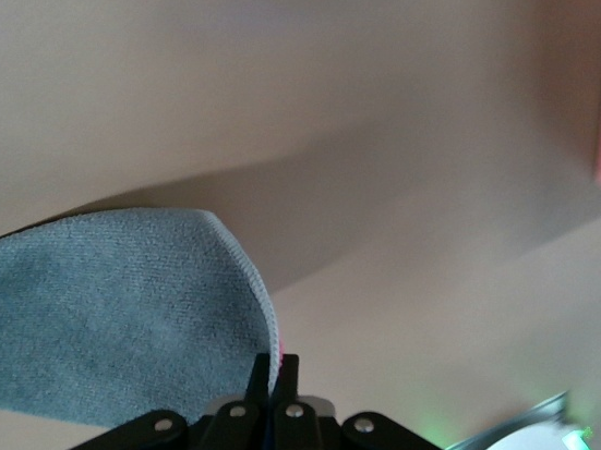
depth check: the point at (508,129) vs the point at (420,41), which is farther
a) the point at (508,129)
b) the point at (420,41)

a

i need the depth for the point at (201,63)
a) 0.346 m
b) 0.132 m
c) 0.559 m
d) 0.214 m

d

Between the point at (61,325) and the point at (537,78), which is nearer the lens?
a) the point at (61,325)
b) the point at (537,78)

a

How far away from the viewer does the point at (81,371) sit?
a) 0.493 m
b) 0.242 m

b

